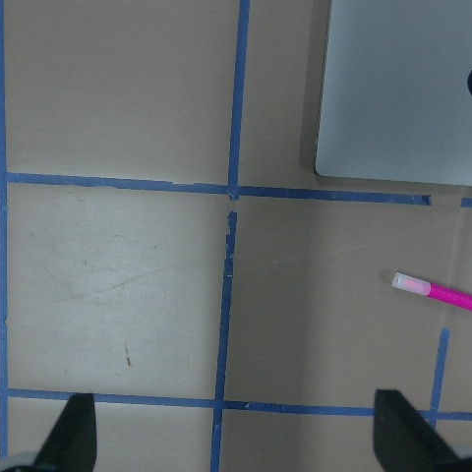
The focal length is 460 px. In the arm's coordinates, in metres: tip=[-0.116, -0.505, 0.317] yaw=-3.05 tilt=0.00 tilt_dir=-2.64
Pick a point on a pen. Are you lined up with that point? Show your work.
Pen: pixel (449, 294)
Spot straight below the gripper: (209, 257)
Offset right in the picture ≈ 0.250 m
Offset up in the picture ≈ -0.044 m
Picture right, in the arm's axes = (cos(yaw), sin(yaw)) = (cos(-3.05), sin(-3.05)) = (-0.996, -0.091)
Picture up, in the arm's axes = (-sin(yaw), cos(yaw)) = (0.091, -0.996)
Move = offset right × picture right + offset up × picture up = 0.250 × (-0.996, -0.091) + (-0.044) × (0.091, -0.996) = (-0.253, 0.021) m
Goal = tip + move = (-0.116, -0.505) + (-0.253, 0.021) = (-0.369, -0.484) m
Distance to move = √((-0.253)² + 0.021²) = 0.254 m
Lined up (within 0.02 m)? 0.254 ≥ 0.02, so no
